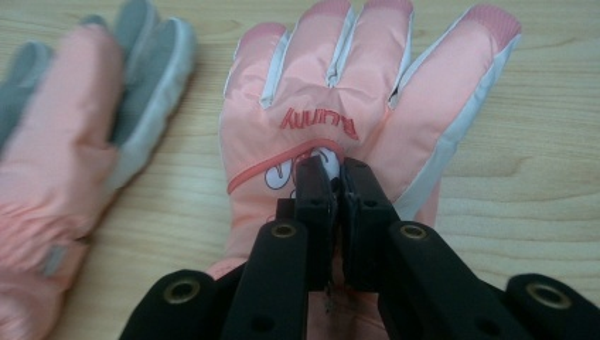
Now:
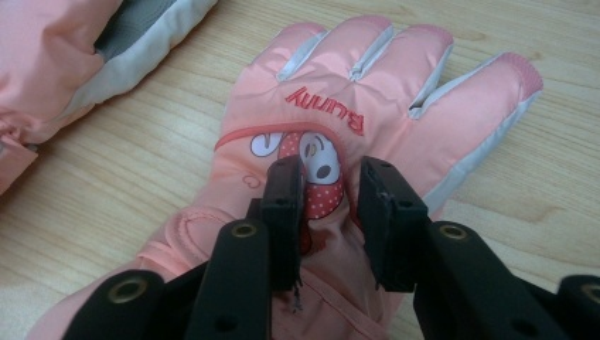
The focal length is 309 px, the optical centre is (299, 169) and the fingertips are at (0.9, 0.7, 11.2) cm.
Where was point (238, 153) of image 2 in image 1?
[255, 192]
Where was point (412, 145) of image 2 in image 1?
[396, 131]
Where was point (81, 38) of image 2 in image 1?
[97, 139]
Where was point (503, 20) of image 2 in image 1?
[434, 13]
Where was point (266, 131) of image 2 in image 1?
[276, 162]
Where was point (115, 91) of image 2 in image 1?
[131, 172]
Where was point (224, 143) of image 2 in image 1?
[237, 186]
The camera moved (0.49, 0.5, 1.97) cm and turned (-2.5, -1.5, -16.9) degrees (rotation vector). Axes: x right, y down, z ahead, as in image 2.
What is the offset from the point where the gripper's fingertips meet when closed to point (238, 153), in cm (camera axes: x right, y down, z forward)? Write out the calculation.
In image 1: (255, 192)
Lens distortion: small
With the camera's turn undone = (255, 192) rotated by (2.5, 1.5, 16.9) degrees = (260, 166)
Parallax in x = 260 - 238 = 22 px
Pixels from centre = 260 - 299 = -39 px
Depth = (focal length * move right - pixels from centre * move ahead) / parallax = (309 * 0.49 - (-39) * 1.97) / 22 = (151.41 - (-76.83)) / 22 = 228.24 / 22 = 10.4 cm
Right of the camera = (x - centre x) * depth / focal length = (238 - 299) * 10.4 / 309 = -2.1 cm
Down from the camera = (y - centre y) * depth / focal length = (153 - 169) * 10.4 / 309 = -0.5 cm
Offset = (right, down, depth) - fingertips = (-2.1, -0.5, 10.4) - (0.9, 0.7, 11.2) = (-3.0, -1.2, -0.8) cm
Between the fingers? maybe
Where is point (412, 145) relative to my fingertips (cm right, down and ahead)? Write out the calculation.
In image 1: (396, 131)
Lens distortion: small
With the camera's turn undone = (396, 131) rotated by (2.5, 1.5, 16.9) degrees = (414, 149)
Parallax in y = 149 - 145 = 4 px, too small to triangulate
Depth by eye ~ 11.3 cm
Right of the camera = (x - centre x) * depth / focal length = (412 - 299) * 11.3 / 309 = 4.1 cm
Down from the camera = (y - centre y) * depth / focal length = (145 - 169) * 11.3 / 309 = -0.9 cm
Offset = (right, down, depth) - fingertips = (4.1, -0.9, 11.3) - (0.9, 0.7, 11.2) = (3.2, -1.6, 0.1) cm
Between the fingers? maybe
